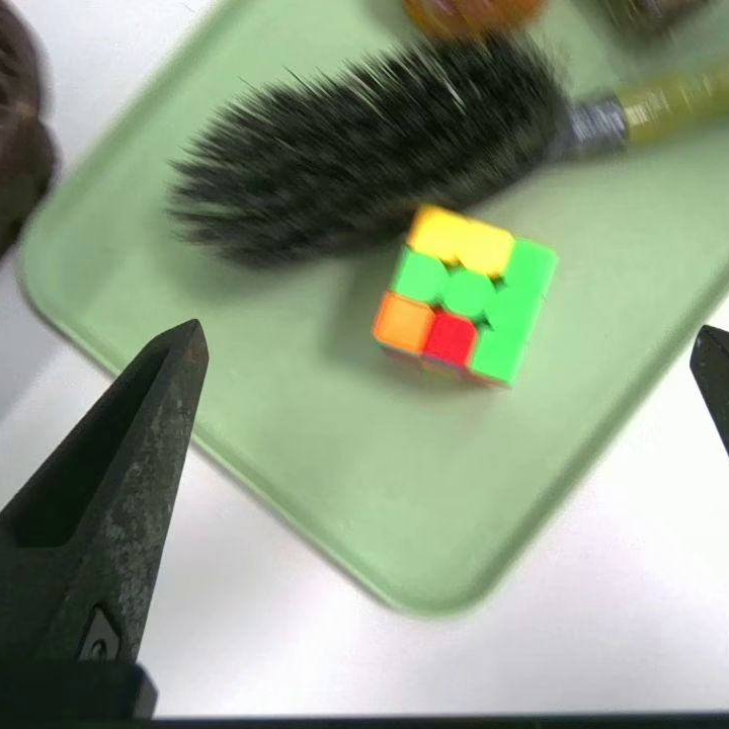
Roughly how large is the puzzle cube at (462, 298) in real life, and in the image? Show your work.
Actual span ~ 5.7 cm
Opposite edges: (439, 365), (489, 225)
Span in pixels = sqrt((489 - 439)**2 + (365 - 225)**2) = 149 px
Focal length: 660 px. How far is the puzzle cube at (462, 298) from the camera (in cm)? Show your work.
Depth = focal length * actual span / span in pixels = 660 * 5.7 / 149 = 25.2 cm
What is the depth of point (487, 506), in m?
0.298
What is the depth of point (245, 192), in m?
0.242
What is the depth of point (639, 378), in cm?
30.0
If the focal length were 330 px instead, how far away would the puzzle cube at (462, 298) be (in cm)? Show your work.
Depth = focal length * actual span / span in pixels = 330 * 5.7 / 149 = 12.6 cm
